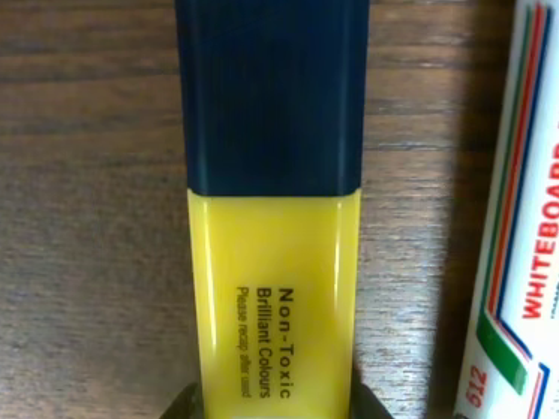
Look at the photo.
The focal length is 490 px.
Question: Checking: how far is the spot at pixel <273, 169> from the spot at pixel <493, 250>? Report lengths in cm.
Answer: 3.7 centimeters

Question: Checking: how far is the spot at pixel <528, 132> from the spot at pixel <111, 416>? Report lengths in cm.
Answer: 9.4 centimeters

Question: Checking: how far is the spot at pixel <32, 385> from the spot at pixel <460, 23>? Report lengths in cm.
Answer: 10.4 centimeters

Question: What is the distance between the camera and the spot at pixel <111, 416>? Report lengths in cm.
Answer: 9.9 centimeters

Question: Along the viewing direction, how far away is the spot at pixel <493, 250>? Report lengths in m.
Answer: 0.075 meters

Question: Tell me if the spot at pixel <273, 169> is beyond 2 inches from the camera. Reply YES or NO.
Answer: YES

